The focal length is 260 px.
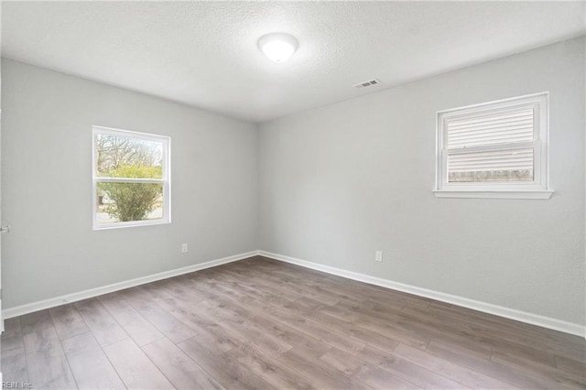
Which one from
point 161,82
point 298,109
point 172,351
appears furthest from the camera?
point 298,109

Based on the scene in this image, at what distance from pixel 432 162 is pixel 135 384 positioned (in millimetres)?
3330

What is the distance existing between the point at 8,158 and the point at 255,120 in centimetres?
326

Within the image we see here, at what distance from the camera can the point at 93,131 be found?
10.1 ft

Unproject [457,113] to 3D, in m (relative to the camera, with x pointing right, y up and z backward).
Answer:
(1.82, 0.91, -2.86)

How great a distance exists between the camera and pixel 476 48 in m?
2.36

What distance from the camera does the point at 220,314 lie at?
260 centimetres

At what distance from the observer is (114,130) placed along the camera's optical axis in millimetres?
3234

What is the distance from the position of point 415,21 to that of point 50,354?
3.75m

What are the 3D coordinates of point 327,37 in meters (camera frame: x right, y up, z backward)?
(0.29, 1.35, -2.21)

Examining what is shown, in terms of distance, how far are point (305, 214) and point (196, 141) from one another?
6.85 feet

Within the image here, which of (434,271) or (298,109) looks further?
(298,109)

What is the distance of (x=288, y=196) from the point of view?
4.51 metres

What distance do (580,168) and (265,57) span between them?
9.73 ft

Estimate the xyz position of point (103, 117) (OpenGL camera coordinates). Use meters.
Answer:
(-2.28, 0.93, -3.12)

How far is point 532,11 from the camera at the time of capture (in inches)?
74.2

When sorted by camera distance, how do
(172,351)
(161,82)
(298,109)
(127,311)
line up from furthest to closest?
(298,109)
(161,82)
(127,311)
(172,351)

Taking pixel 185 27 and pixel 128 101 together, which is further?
pixel 128 101

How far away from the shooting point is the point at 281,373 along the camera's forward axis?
175 centimetres

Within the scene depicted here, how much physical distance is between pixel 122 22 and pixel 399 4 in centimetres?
209

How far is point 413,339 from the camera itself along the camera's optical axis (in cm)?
216

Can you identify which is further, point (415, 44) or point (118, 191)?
point (118, 191)

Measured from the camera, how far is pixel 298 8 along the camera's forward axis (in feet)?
6.13
